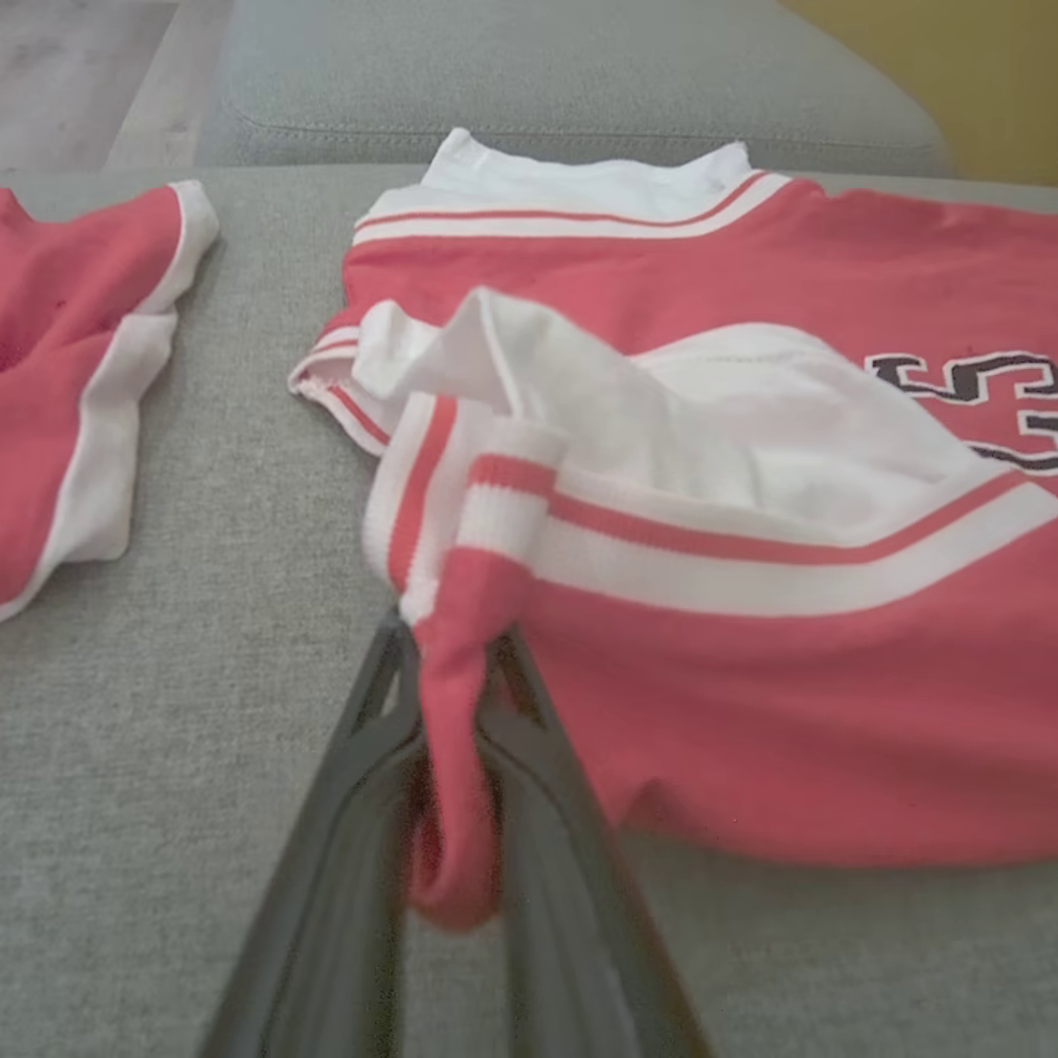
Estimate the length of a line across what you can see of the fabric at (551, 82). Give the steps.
Actual size: about 50.9 cm
Endpoints: (217, 77), (898, 89)
Apparent size = sqrt((898 - 217)^2 + (89 - 77)^2) = 681 px
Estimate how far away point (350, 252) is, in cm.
22.5
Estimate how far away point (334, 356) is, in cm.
18.0
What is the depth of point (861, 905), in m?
0.12
